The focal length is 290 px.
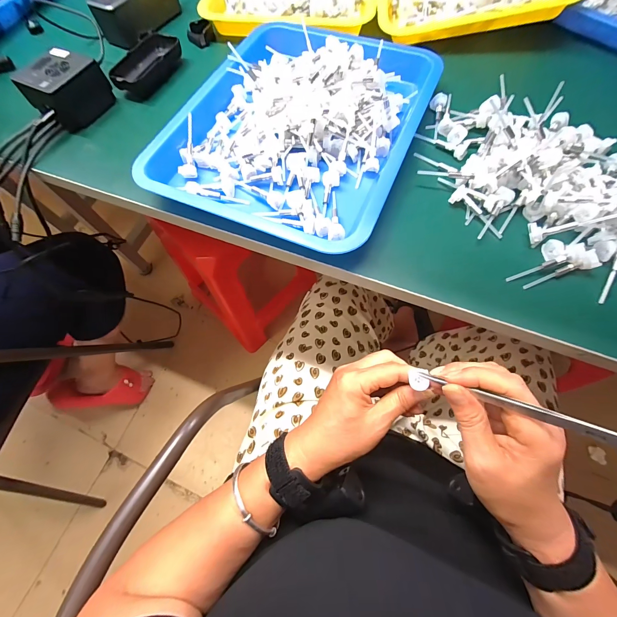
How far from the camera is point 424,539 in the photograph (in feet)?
0.903

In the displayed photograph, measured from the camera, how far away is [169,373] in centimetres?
102.1

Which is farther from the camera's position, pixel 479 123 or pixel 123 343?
pixel 123 343

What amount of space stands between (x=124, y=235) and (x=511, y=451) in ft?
3.987

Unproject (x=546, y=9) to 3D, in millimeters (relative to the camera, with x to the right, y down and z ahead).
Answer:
(305, -383, 376)

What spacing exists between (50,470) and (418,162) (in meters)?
1.287

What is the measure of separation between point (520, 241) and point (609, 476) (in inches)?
42.19

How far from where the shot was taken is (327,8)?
0.432 m

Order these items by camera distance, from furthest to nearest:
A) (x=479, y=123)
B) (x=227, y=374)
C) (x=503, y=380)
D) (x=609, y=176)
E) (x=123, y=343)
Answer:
(x=227, y=374)
(x=123, y=343)
(x=479, y=123)
(x=609, y=176)
(x=503, y=380)

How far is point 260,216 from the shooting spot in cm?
30.2

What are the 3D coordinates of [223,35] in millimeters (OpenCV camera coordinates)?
(-132, -426, 457)

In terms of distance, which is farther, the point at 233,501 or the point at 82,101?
the point at 82,101

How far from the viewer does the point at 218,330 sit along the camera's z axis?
41.61 inches

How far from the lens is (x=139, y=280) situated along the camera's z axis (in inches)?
46.35

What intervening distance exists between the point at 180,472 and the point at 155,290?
0.732 m

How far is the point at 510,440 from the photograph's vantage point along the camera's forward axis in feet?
0.679

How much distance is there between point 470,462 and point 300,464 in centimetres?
13.1

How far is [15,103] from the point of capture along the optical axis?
45.3cm

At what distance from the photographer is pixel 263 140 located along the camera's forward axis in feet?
1.073

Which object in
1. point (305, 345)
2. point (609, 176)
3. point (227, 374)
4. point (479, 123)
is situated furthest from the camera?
point (227, 374)

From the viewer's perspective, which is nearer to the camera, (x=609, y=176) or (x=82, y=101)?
(x=609, y=176)

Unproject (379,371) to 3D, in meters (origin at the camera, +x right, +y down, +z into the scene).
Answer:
(0.063, 0.055, 0.258)

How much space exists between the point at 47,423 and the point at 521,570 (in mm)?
1310
